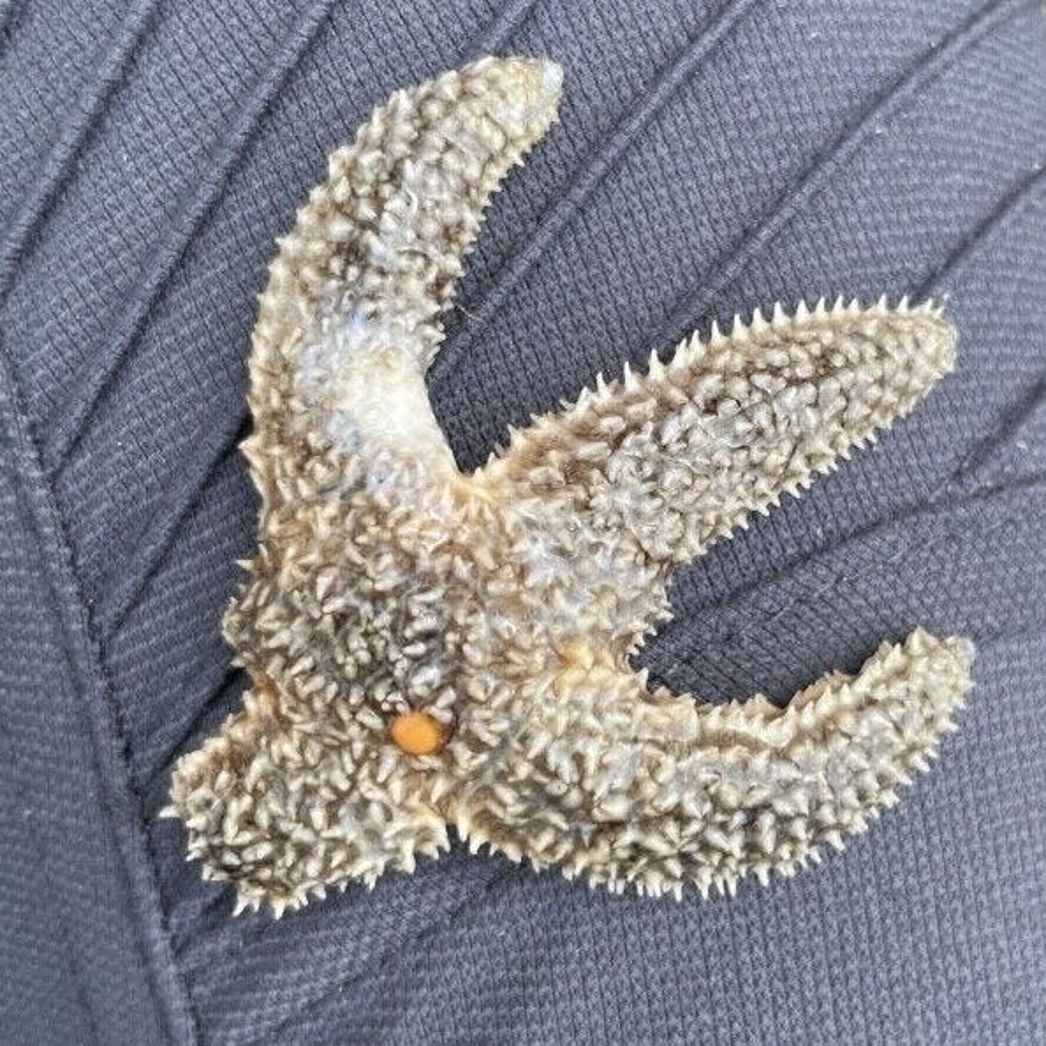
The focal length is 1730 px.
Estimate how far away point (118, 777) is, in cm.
18.1
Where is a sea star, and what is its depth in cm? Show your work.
Position in the image: (523, 566)
Opposite edges: (375, 115), (643, 890)
Apparent size = √((643 − 375)² + (890 − 115)²) = 820 px
True size ≈ 7.8 cm
Distance = focal length × true size / apparent size = 1730 × 7.8 / 820 = 16.5 cm
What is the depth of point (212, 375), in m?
0.179
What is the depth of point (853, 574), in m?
0.178
